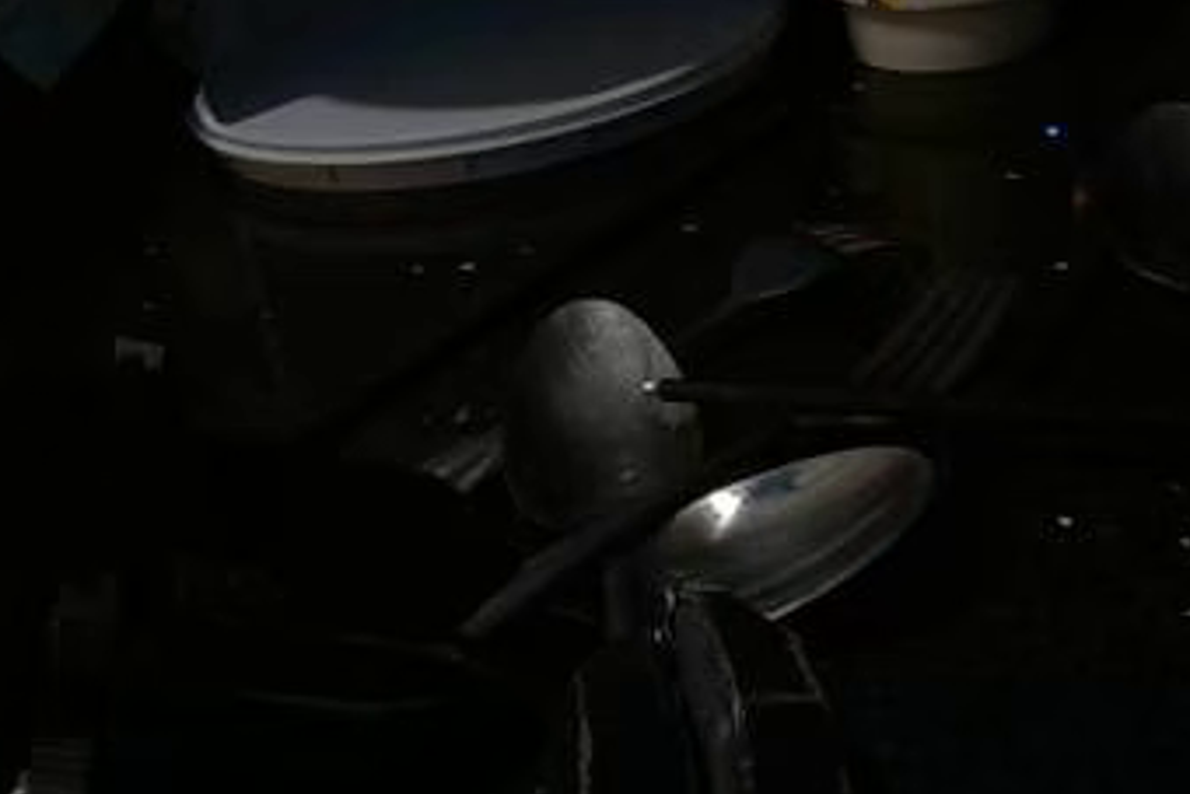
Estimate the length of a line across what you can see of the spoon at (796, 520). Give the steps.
True size: about 2.4 cm
Opposite edges: (769, 471), (835, 590)
Apparent size = sqrt((835 - 769)^2 + (590 - 471)^2) = 136 px
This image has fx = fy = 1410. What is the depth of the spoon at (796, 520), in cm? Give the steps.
Depth = focal length * true size / apparent size = 1410 * 2.4 / 136 = 24.9 cm
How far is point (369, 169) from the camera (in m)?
0.469
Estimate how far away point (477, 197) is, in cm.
45.5
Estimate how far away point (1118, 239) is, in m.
0.345
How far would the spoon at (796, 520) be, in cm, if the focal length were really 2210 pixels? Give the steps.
Depth = focal length * true size / apparent size = 2210 * 2.4 / 136 = 39.0 cm
